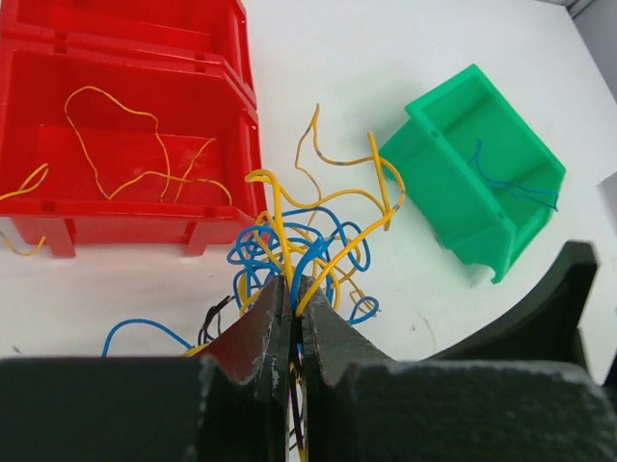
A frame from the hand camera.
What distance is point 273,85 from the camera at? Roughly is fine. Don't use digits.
forty-two centimetres
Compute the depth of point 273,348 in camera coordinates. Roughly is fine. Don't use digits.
eight centimetres
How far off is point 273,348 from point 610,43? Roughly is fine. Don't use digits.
ninety centimetres
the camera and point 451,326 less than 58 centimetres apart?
yes
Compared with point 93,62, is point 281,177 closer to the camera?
no
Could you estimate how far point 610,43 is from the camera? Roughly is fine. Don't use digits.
seventy-two centimetres
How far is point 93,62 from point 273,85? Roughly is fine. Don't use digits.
nineteen centimetres
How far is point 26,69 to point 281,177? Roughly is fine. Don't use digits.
twenty-one centimetres
